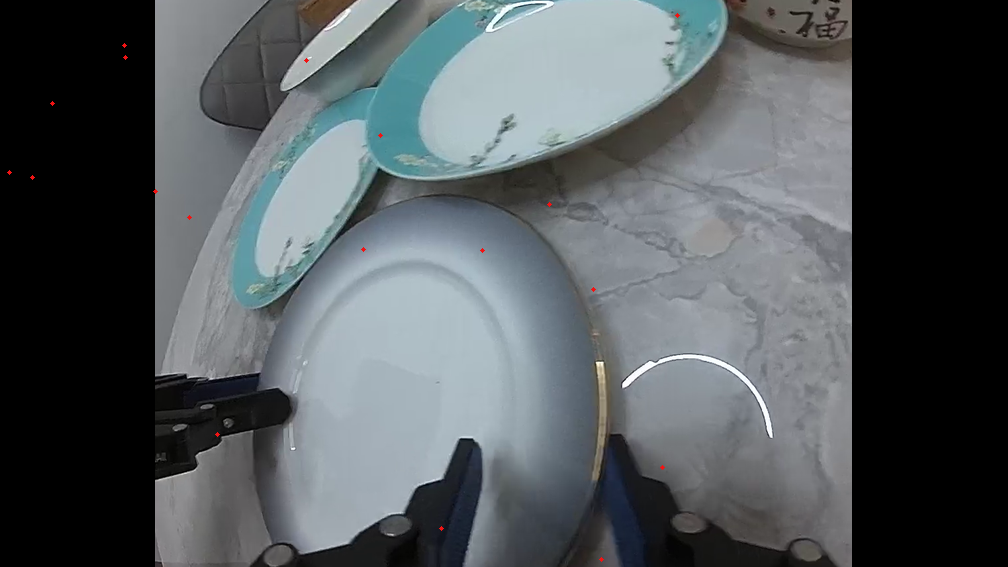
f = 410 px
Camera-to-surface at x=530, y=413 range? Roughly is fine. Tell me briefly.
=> Estimated at 127 mm.
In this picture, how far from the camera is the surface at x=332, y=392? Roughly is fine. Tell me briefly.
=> Approximately 183 mm.
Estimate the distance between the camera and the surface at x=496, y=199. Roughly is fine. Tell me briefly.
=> About 188 mm.
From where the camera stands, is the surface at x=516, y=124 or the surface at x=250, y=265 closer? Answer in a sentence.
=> It looks like the surface at x=516, y=124 is nearer.
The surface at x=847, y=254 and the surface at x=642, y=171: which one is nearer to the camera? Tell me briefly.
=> Going with the surface at x=847, y=254.
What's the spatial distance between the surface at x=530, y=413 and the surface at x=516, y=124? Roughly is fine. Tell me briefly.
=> Just about 148 mm.
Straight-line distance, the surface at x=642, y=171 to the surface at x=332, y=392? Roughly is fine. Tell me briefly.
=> Looks like 175 mm.
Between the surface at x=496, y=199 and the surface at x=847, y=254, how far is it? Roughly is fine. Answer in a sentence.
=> They're about 150 mm apart.
